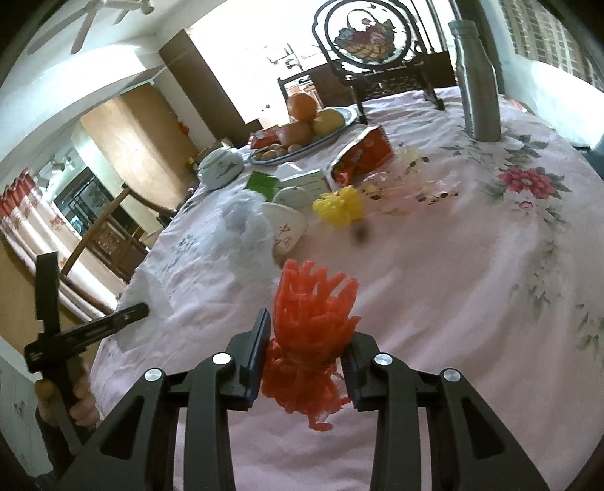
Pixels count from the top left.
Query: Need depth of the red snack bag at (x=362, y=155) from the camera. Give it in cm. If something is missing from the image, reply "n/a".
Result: 29.4 centimetres
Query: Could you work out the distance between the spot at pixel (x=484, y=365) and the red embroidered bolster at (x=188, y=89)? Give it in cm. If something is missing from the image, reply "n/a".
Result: n/a
